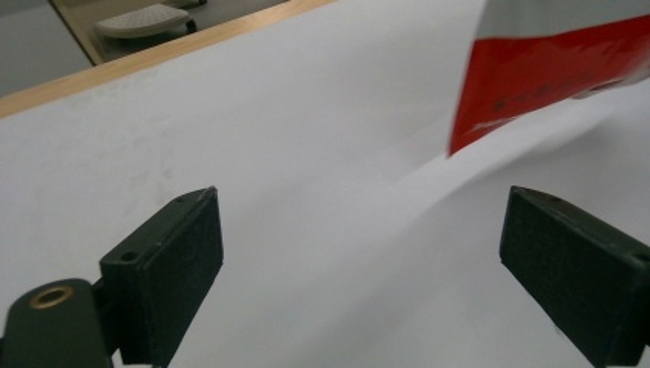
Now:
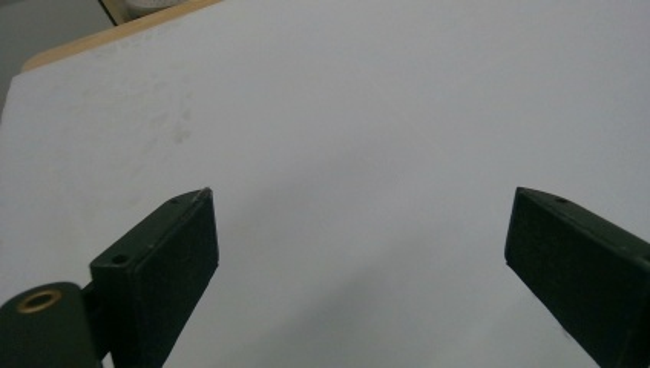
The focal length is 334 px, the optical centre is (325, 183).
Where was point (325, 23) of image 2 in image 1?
[303, 77]
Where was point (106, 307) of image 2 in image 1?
on the gripper
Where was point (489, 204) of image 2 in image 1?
[460, 269]
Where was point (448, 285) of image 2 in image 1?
[426, 355]
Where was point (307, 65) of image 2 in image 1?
[286, 121]
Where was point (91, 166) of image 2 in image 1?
[69, 230]
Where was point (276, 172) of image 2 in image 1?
[260, 237]
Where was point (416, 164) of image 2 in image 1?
[392, 229]
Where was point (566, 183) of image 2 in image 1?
hidden
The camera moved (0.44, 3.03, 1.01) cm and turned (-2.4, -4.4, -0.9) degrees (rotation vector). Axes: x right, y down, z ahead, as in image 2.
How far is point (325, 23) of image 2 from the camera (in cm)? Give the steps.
In image 1: (303, 77)
Lens distortion: small
Corrected for the turn = (303, 77) rotated by (2.4, 4.4, 0.9) degrees = (330, 61)
Parallax in y = 61 - 23 = 38 px
Pixels from centre = 61 - 183 = -122 px
Depth = (focal length · move down - pixels from centre · move ahead) / parallax = (334 · 3.03 - (-122) · 1.01) / 38 = (1012.02 - (-123.22)) / 38 = 1135.24 / 38 = 29.9 cm
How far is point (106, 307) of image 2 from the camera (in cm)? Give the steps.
In image 1: it moves with the camera, so can't triangulate
Estimated depth ≈ 6.2 cm
